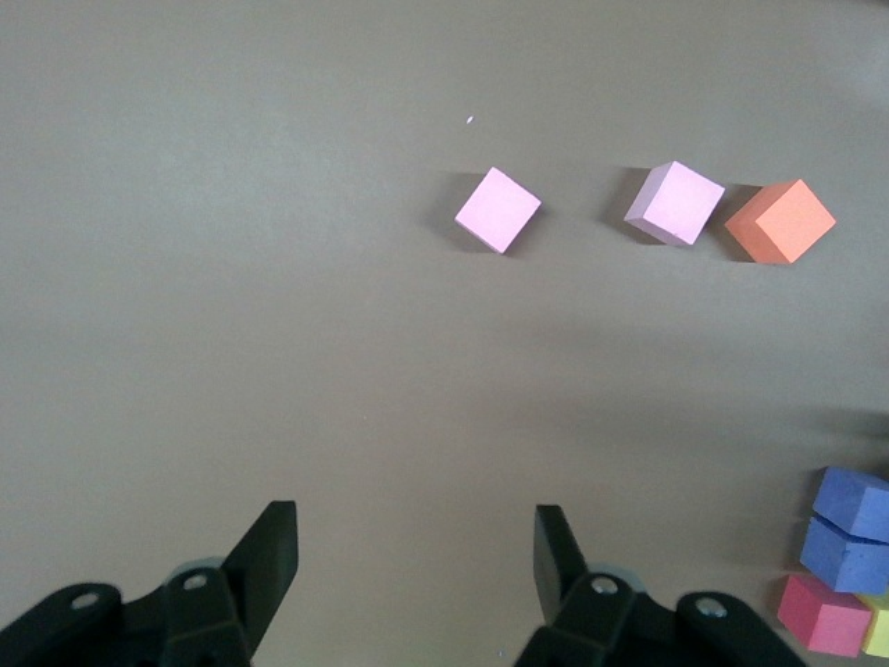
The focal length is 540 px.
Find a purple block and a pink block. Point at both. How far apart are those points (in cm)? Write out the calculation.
Purple block: pixel (671, 209), depth ≈ 53.6 cm
Pink block: pixel (497, 209), depth ≈ 53.3 cm
Difference in the image plane ≈ 17.4 cm
Depth difference = 53.6 - 53.3 = 0.3 cm
Total distance = sqrt(difference in the image plane^2 + depth difference^2) = sqrt(17.4^2 + 0.3^2) = 17.4 cm
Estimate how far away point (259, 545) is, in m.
0.128
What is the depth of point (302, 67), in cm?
56.6
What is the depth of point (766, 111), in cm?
58.0
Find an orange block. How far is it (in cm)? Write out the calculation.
Location: (785, 218)
Edges: (756, 195), (804, 250)
Apparent span = sqrt((804 - 756)^2 + (250 - 195)^2) = 73 px
Physical span ≈ 7.8 cm
Distance = focal length * physical span / apparent span = 540 * 7.8 / 73 = 57.7 cm
